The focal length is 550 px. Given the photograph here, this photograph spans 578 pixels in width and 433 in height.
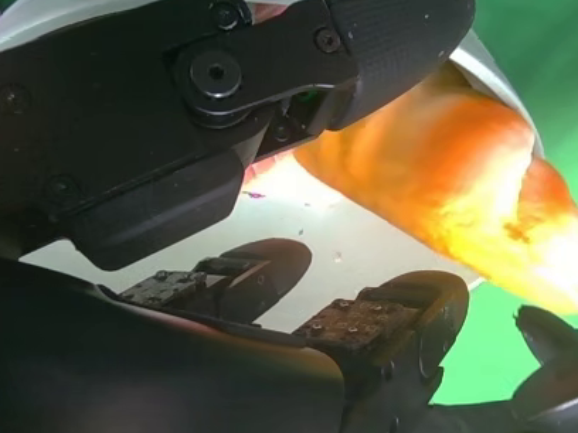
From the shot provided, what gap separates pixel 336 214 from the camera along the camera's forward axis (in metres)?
0.287

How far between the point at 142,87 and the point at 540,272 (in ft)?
0.317

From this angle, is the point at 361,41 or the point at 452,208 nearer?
the point at 361,41

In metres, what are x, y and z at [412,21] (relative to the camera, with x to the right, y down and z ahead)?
(0.021, -0.033, 0.091)

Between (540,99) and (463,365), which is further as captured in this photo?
(463,365)

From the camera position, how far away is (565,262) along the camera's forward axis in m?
0.123

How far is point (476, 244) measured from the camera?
4.86 inches

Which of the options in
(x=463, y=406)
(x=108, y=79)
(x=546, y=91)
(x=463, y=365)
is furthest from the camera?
(x=463, y=406)

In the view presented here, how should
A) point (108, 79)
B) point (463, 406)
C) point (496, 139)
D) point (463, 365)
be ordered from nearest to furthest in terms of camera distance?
point (108, 79) < point (496, 139) < point (463, 365) < point (463, 406)

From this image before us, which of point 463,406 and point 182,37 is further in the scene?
point 463,406

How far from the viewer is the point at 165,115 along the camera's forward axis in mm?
77

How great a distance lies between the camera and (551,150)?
0.301 m

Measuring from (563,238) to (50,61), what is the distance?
0.108 metres

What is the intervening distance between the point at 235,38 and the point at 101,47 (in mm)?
18

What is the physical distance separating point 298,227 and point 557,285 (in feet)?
0.573

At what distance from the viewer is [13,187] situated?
7.0 centimetres

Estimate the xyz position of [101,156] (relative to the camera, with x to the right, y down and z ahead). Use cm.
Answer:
(-2.4, -0.8, 7.4)

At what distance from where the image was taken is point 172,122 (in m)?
0.077

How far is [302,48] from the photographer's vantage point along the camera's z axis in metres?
0.083

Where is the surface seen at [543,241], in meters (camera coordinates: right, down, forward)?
(0.059, 0.006, 0.121)

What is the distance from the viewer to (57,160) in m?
0.072

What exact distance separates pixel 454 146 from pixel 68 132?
8.1 centimetres
